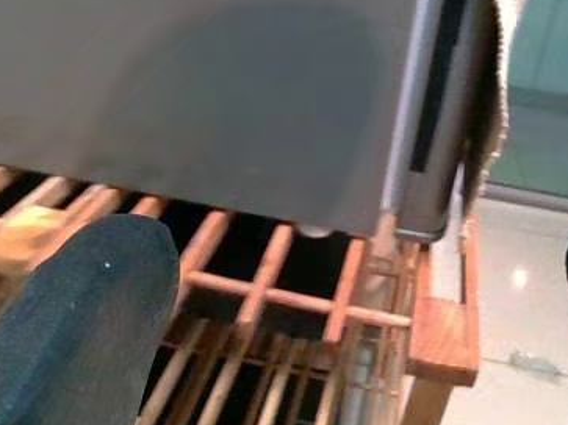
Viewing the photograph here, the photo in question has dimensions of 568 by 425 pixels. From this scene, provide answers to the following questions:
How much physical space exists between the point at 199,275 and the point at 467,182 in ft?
0.53

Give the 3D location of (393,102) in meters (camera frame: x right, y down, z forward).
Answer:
(0.059, -0.058, 0.336)

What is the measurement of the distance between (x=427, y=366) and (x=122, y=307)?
0.28m

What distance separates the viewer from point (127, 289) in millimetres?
80

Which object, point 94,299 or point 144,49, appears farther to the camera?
point 144,49

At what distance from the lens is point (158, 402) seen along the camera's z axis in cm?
56.7

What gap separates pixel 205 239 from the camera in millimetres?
404

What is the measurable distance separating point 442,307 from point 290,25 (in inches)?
6.90

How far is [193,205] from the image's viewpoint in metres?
0.42

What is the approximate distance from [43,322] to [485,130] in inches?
11.82

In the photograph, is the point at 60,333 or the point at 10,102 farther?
the point at 10,102

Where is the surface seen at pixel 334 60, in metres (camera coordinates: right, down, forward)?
(0.027, -0.080, 0.332)

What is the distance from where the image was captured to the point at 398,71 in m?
0.32

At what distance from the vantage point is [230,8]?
33.1 centimetres

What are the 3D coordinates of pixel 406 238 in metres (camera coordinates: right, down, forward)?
(0.074, 0.016, 0.384)

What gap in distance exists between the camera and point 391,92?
1.092 feet

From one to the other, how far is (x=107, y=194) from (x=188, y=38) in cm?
12.3

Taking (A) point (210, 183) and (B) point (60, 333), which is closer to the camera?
(B) point (60, 333)

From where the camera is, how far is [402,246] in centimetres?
39.9

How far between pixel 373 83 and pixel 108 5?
0.491ft

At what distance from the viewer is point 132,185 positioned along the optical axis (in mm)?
416
